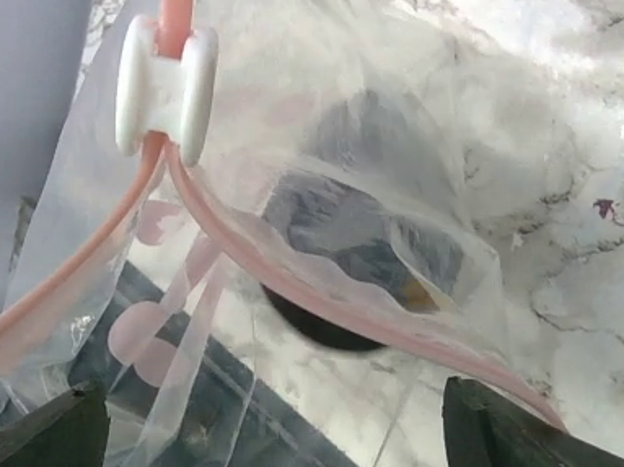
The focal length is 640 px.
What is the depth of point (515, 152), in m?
0.33
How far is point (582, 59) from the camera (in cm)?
30.6
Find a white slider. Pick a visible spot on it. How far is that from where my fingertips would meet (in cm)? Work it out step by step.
Where the fingertips would meet: at (278, 396), depth ≈ 14.9 cm
White slider: at (165, 95), depth ≈ 12.6 cm
Ahead = object depth - fingertip depth = 12.6 - 14.9 = -2.3 cm
Right of the fingertips ≈ -2.2 cm
Down from the fingertips ≈ -6.3 cm
Straight-line distance = sqrt(ahead^2 + right^2 + down^2) = sqrt((-2.3)^2 + (-2.2)^2 + (-6.3)^2) = 7.1 cm
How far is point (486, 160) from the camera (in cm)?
34.3
